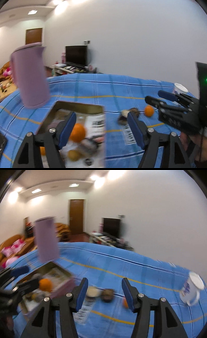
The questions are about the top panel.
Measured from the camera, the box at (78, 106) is 243 mm away.
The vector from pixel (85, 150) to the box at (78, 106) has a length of 136 mm.
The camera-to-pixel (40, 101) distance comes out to 252 mm.
